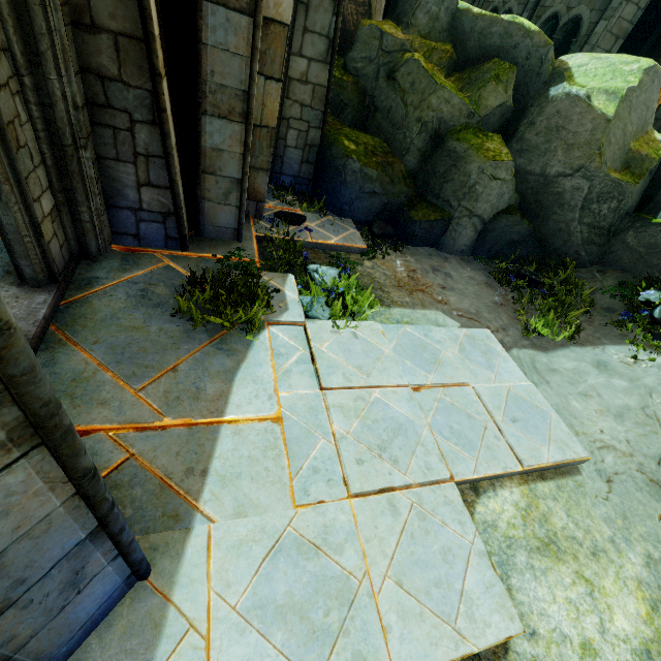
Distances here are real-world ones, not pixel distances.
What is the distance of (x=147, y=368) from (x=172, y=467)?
109cm

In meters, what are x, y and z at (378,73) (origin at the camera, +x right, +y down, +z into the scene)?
(1.10, -5.88, 7.57)

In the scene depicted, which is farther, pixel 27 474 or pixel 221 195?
pixel 221 195

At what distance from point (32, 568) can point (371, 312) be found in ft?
14.6

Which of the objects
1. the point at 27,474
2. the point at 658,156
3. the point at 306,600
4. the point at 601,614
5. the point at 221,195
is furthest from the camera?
the point at 658,156

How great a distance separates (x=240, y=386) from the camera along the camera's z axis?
3.44 meters

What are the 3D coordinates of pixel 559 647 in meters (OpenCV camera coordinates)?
(1.89, 2.62, 2.73)

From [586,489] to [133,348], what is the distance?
5.41m

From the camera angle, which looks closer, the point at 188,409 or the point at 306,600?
the point at 306,600

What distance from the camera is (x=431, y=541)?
9.41ft

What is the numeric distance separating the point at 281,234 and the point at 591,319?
603 centimetres

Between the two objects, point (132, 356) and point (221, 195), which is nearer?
point (132, 356)

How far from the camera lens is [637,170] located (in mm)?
6887

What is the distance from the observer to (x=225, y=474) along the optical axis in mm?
2789

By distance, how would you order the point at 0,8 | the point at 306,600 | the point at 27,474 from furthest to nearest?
the point at 0,8, the point at 306,600, the point at 27,474

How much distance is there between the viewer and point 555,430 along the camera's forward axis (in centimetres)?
430

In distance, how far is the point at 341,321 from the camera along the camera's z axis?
4.63 meters

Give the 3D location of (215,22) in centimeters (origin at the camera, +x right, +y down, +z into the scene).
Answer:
(-130, -349, 374)

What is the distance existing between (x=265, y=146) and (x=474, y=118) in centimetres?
458

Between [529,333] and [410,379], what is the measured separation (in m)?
3.03

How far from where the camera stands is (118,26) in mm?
3096

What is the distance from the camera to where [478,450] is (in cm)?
377

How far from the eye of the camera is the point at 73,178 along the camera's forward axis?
347 cm
